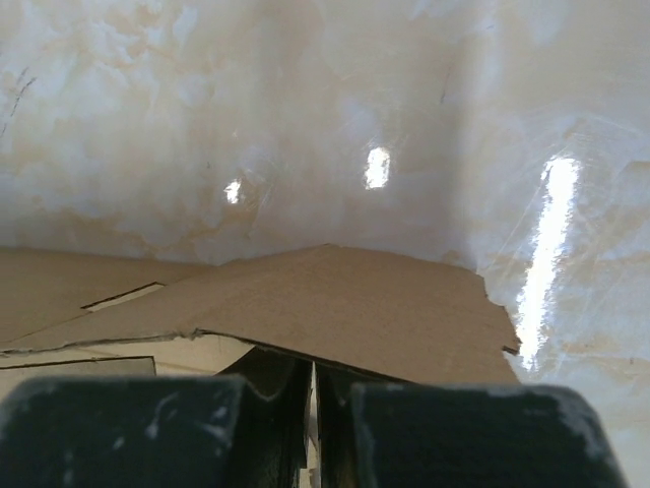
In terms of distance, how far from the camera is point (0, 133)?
0.179 meters

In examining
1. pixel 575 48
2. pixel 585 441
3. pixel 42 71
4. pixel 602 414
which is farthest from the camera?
pixel 42 71

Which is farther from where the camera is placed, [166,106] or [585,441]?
[166,106]

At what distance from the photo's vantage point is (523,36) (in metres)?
0.111

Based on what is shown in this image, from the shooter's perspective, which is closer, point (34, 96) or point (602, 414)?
point (602, 414)

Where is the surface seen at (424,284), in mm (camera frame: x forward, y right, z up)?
(120, 30, -11)

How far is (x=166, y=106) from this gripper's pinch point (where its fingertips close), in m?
0.093

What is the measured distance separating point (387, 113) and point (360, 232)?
4.1 centimetres

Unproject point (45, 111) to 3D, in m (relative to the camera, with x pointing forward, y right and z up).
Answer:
(0.168, -0.120, 0.058)

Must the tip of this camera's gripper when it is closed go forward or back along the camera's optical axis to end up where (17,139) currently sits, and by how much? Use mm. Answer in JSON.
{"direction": "forward", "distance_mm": 28}

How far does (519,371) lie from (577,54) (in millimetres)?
100

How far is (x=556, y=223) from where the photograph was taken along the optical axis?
4.76 inches

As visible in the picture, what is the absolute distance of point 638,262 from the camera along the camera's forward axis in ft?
0.383

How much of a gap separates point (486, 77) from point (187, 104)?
104 mm

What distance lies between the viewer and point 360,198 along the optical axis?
0.137m

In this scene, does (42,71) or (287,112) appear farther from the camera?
(42,71)

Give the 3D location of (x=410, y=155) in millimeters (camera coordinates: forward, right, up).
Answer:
(129, 28, 30)

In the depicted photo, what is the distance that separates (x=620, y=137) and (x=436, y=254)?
61 mm

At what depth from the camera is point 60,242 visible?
0.609 ft

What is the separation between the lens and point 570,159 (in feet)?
0.378

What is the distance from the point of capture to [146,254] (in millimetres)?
172

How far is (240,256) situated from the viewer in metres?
0.158

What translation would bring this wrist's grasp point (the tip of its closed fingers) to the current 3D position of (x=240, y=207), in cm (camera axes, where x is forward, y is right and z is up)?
(0.3, -2.9, 3.5)

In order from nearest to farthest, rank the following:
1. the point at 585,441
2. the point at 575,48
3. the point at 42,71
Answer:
1. the point at 585,441
2. the point at 575,48
3. the point at 42,71

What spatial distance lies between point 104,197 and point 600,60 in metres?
0.185

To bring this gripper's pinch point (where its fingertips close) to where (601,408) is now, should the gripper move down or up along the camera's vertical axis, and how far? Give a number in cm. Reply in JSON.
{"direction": "down", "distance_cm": 3.3}

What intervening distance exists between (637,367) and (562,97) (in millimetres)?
87
